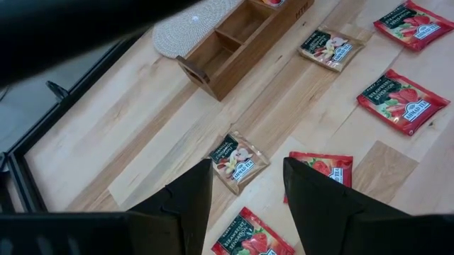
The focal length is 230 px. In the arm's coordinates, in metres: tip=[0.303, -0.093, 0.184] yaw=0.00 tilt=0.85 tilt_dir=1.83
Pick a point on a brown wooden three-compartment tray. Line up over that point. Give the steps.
Brown wooden three-compartment tray: at (234, 46)
Going straight down, the gripper lands at: (282, 214)
Gap right in the image ≈ -0.045 m
Gap up in the image ≈ 0.248 m
Image right, in the arm's axes = (cos(yaw), sin(yaw)) = (cos(0.00), sin(0.00)) = (1.000, 0.000)
Image up, in the arm's axes = (-sin(yaw), cos(yaw)) = (0.000, 1.000)
Move = gap right * image right + gap up * image up = -0.045 * (1.000, 0.000) + 0.248 * (0.000, 1.000) = (-0.045, 0.248) m
Target = tip + move = (0.303, -0.093) + (-0.045, 0.248) = (0.258, 0.155) m
Distance to move = sqrt((-0.045)^2 + 0.248^2) = 0.252 m
Lined up before the move (within 0.02 m)? 0.252 >= 0.02, so no
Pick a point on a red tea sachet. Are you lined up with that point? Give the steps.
Red tea sachet: at (396, 99)
Going straight down, the gripper lands at: (282, 214)
Gap right in the image ≈ 0.155 m
Gap up in the image ≈ 0.128 m
Image right, in the arm's axes = (cos(yaw), sin(yaw)) = (cos(0.00), sin(0.00)) = (1.000, 0.000)
Image up, in the arm's axes = (-sin(yaw), cos(yaw)) = (0.000, 1.000)
Move = gap right * image right + gap up * image up = 0.155 * (1.000, 0.000) + 0.128 * (0.000, 1.000) = (0.155, 0.128) m
Target = tip + move = (0.303, -0.093) + (0.155, 0.128) = (0.458, 0.035) m
Distance to move = sqrt(0.155^2 + 0.128^2) = 0.201 m
Lined up (within 0.02 m)? 0.201 >= 0.02, so no
